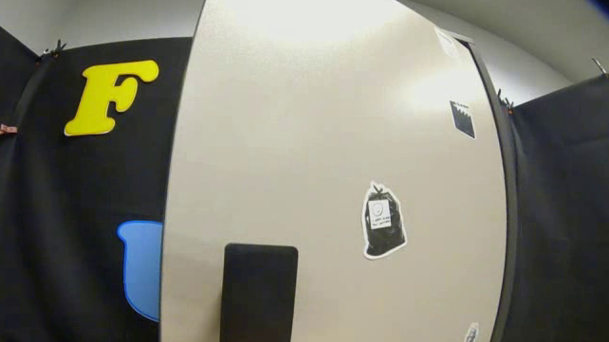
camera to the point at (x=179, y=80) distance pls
The z-distance from the camera to the point at (x=179, y=80) is 792mm.
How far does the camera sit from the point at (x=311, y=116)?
The range from the camera to the point at (x=311, y=116) is 198mm.
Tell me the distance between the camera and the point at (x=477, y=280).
In camera coordinates, the point at (x=477, y=280) has a depth of 238mm.
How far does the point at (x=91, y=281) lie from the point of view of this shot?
Judging by eye, the point at (x=91, y=281) is 573mm from the camera.
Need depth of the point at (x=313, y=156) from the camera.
Seen from the camera, the point at (x=313, y=156) lies at a depth of 189mm.
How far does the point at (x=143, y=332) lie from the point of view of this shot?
Along the camera's viewing axis, the point at (x=143, y=332) is 563mm out.
